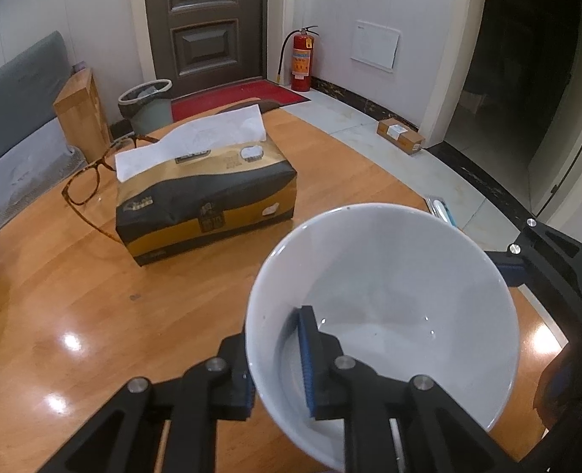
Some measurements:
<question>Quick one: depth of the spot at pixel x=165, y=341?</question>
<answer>About 0.175 m</answer>
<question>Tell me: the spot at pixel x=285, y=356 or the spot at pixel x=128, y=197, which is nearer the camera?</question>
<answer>The spot at pixel x=285, y=356</answer>
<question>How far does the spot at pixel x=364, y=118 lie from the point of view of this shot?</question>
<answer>About 1.451 m</answer>
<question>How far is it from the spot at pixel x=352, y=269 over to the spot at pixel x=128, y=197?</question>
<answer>About 0.179 m</answer>
